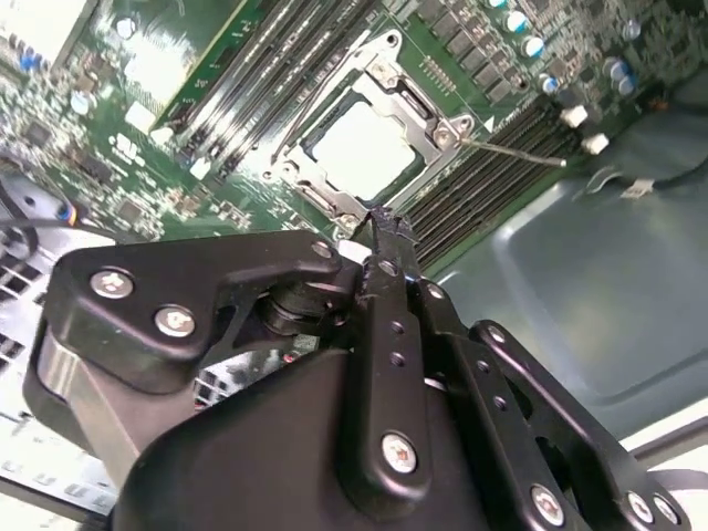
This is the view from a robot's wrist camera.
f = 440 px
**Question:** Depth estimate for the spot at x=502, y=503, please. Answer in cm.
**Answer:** Around 6.5cm.

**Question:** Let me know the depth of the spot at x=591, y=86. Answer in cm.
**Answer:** The spot at x=591, y=86 sits about 21.7cm away.

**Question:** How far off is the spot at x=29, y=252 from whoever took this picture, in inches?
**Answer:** 10.1in.

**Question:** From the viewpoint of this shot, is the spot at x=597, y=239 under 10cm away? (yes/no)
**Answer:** No

